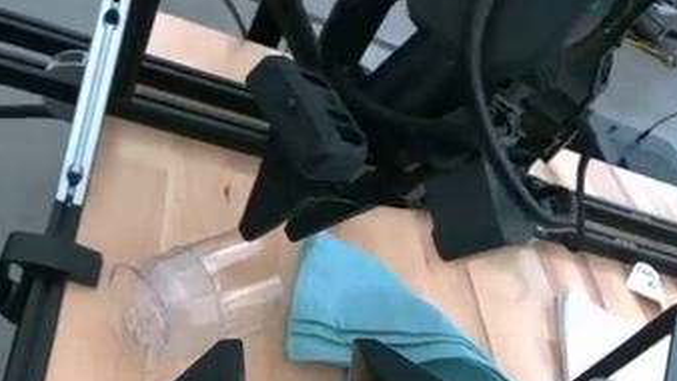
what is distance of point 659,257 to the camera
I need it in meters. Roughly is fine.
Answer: Point 659,257 has a depth from the camera of 0.74 meters.
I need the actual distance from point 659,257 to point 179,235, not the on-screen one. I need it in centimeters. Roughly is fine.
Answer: The direct distance between point 659,257 and point 179,235 works out to 53 centimeters.
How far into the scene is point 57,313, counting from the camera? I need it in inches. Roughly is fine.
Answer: Point 57,313 sits 15 inches from the camera.
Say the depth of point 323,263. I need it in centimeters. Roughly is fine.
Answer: From where the picture was taken, point 323,263 is about 49 centimeters away.
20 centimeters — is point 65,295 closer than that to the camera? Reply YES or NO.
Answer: NO
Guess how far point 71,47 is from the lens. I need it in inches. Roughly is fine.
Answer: Looking through the camera, point 71,47 is about 21 inches away.
